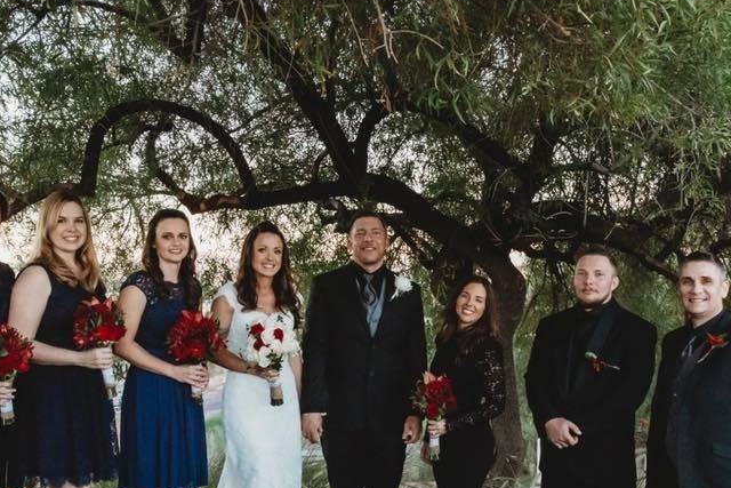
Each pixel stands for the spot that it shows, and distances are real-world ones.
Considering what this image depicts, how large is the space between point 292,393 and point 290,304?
511 millimetres

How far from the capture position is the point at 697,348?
3.95 metres

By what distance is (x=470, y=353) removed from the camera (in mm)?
4480

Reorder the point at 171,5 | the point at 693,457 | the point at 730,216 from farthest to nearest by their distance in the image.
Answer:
the point at 730,216, the point at 171,5, the point at 693,457

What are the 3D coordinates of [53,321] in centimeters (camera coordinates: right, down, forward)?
(-155, 39, 403)

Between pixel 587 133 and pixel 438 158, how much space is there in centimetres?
248

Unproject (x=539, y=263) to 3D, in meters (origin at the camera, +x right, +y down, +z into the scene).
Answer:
(2.01, 0.23, 9.37)

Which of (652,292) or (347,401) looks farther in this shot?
(652,292)

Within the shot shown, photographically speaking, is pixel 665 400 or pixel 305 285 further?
pixel 305 285

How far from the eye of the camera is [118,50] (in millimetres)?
5669

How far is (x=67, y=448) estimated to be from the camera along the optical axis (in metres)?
4.02

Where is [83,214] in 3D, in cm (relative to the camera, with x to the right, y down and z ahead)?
(-145, -15, 419)

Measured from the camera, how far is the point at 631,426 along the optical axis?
4142 mm

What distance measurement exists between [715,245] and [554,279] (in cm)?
229

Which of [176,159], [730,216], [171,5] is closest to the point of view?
[171,5]

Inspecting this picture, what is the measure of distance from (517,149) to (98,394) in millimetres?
4429

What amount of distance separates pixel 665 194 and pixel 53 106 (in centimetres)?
509

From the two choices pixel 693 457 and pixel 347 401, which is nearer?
pixel 693 457

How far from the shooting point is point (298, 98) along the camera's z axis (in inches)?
261

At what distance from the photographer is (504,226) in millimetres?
7383

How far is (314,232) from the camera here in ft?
29.3

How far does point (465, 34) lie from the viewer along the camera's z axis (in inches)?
137

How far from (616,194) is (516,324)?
153 cm
